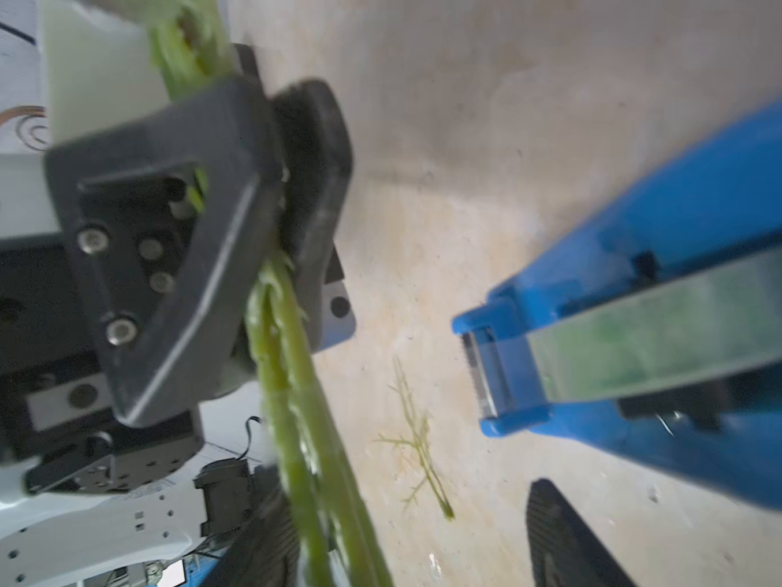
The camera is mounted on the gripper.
Q: left/right + up/down from the gripper's centerline to the stems seen at (289, 319)
I need it in millimeters. No need to be exact.
A: 26 millimetres left and 42 millimetres up
